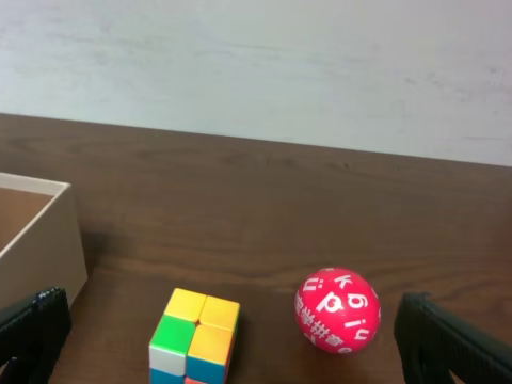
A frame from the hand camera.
If the colour cube seen at (191, 345) slid steadily leftward across the picture while the red lettered ball stayed put, would their side-to-side gap shrink at first?

no

Looking from the camera, on which side of the colour cube seen at (191, 345) would you fail to find the red lettered ball, left or right?

left

